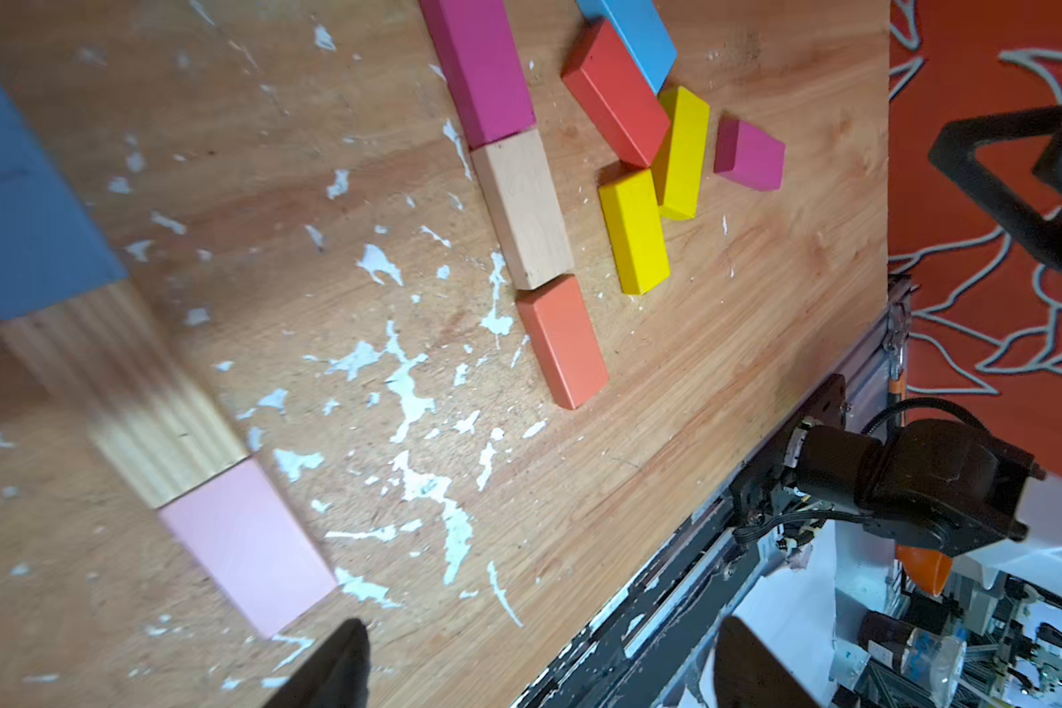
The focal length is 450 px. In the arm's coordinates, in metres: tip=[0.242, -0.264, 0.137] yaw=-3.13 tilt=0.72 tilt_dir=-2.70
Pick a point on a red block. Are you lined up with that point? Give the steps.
Red block: pixel (607, 85)
Going straight down, the gripper lands at: (364, 472)
Gap right in the picture ≈ 0.121 m
Gap up in the picture ≈ 0.161 m
Picture right, in the arm's axes = (cos(yaw), sin(yaw)) = (cos(-3.13), sin(-3.13)) = (-1.000, -0.012)
Picture up, in the arm's axes = (-sin(yaw), cos(yaw)) = (0.012, -1.000)
Move = gap right * picture right + gap up * picture up = 0.121 * (-1.000, -0.012) + 0.161 * (0.012, -1.000) = (-0.119, -0.162) m
Target = tip + move = (0.242, -0.264) + (-0.119, -0.162) = (0.123, -0.426) m
Length of the move = sqrt((-0.119)^2 + (-0.162)^2) = 0.201 m
Lined up (within 0.02 m)? 0.201 >= 0.02, so no
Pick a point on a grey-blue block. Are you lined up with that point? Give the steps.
Grey-blue block: pixel (61, 262)
Going straight down, the gripper lands at: (364, 472)
Gap right in the picture ≈ -0.076 m
Gap up in the picture ≈ 0.077 m
Picture right, in the arm's axes = (cos(yaw), sin(yaw)) = (cos(-3.13), sin(-3.13)) = (-1.000, -0.012)
Picture up, in the arm's axes = (-sin(yaw), cos(yaw)) = (0.012, -1.000)
Move = gap right * picture right + gap up * picture up = -0.076 * (-1.000, -0.012) + 0.077 * (0.012, -1.000) = (0.077, -0.076) m
Target = tip + move = (0.242, -0.264) + (0.077, -0.076) = (0.319, -0.340) m
Length of the move = sqrt(0.077^2 + (-0.076)^2) = 0.108 m
Lined up (within 0.02 m)? 0.108 >= 0.02, so no
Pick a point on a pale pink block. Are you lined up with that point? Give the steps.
Pale pink block: pixel (234, 523)
Going straight down, the gripper lands at: (364, 472)
Gap right in the picture ≈ -0.047 m
Gap up in the picture ≈ -0.002 m
Picture right, in the arm's axes = (cos(yaw), sin(yaw)) = (cos(-3.13), sin(-3.13)) = (-1.000, -0.012)
Picture up, in the arm's axes = (-sin(yaw), cos(yaw)) = (0.012, -1.000)
Move = gap right * picture right + gap up * picture up = -0.047 * (-1.000, -0.012) + (-0.002) * (0.012, -1.000) = (0.047, 0.003) m
Target = tip + move = (0.242, -0.264) + (0.047, 0.003) = (0.289, -0.261) m
Length of the move = sqrt(0.047^2 + 0.003^2) = 0.047 m
Lined up (within 0.02 m)? 0.047 >= 0.02, so no
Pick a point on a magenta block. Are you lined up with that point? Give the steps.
Magenta block: pixel (469, 29)
Going straight down, the gripper lands at: (364, 472)
Gap right in the picture ≈ 0.047 m
Gap up in the picture ≈ 0.162 m
Picture right, in the arm's axes = (cos(yaw), sin(yaw)) = (cos(-3.13), sin(-3.13)) = (-1.000, -0.012)
Picture up, in the arm's axes = (-sin(yaw), cos(yaw)) = (0.012, -1.000)
Move = gap right * picture right + gap up * picture up = 0.047 * (-1.000, -0.012) + 0.162 * (0.012, -1.000) = (-0.045, -0.163) m
Target = tip + move = (0.242, -0.264) + (-0.045, -0.163) = (0.197, -0.427) m
Length of the move = sqrt((-0.045)^2 + (-0.163)^2) = 0.169 m
Lined up (within 0.02 m)? 0.169 >= 0.02, so no
